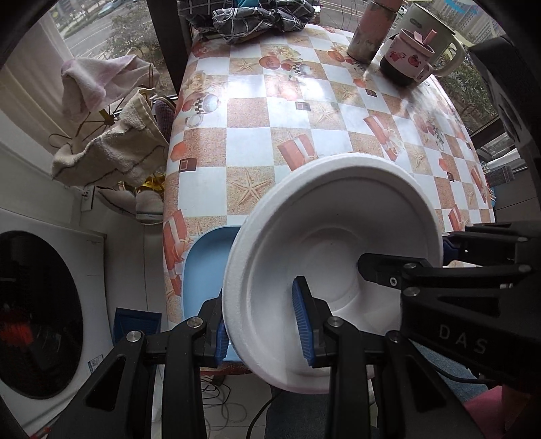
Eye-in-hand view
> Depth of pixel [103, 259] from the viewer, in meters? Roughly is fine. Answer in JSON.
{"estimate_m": 0.70}
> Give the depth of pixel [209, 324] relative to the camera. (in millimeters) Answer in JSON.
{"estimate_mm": 78}
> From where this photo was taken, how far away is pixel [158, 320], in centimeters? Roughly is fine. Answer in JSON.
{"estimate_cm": 68}
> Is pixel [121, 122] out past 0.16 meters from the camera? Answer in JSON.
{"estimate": true}
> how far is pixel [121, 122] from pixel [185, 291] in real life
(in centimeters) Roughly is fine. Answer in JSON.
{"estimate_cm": 33}
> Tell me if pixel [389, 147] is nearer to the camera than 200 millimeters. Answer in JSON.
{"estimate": false}
